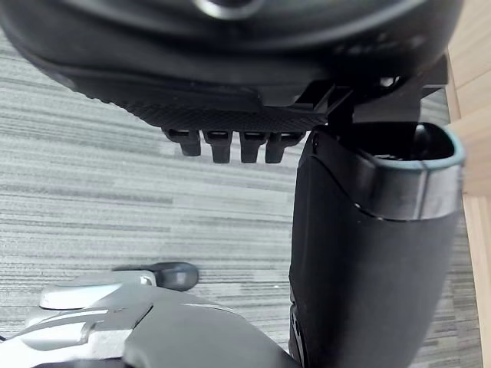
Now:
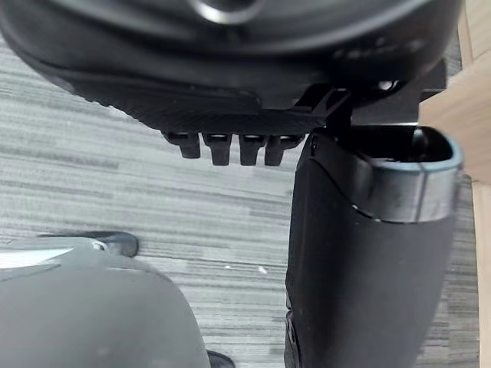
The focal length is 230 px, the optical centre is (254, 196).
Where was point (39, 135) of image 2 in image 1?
[96, 176]
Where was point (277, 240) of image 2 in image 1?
hidden
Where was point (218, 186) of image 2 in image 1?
[260, 213]
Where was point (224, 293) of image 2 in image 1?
[274, 310]
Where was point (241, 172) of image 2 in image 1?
[277, 198]
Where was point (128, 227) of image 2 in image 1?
[187, 257]
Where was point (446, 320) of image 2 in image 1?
[453, 314]
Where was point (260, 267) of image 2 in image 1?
hidden
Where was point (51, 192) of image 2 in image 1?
[114, 231]
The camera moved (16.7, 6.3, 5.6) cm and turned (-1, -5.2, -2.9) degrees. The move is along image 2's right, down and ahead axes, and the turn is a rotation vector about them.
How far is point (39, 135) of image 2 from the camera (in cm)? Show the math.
Match in image 1: (96, 176)
Lens distortion: small
With the camera's turn undone = (96, 176) rotated by (1, 5.2, 2.9) degrees = (126, 166)
Parallax in x = 126 - 39 = 87 px
Pixels from centre = 126 - 254 = -128 px
Depth = (focal length · move right - pixels from centre · move ahead) / parallax = (230 · 16.7 - (-128) · 5.6) / 87 = (3841 - (-716.8)) / 87 = 4557.8 / 87 = 52.4 cm
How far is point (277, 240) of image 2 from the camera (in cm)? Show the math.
Match in image 1: hidden, so can't triangulate
Estimated depth ≈ 60.5 cm
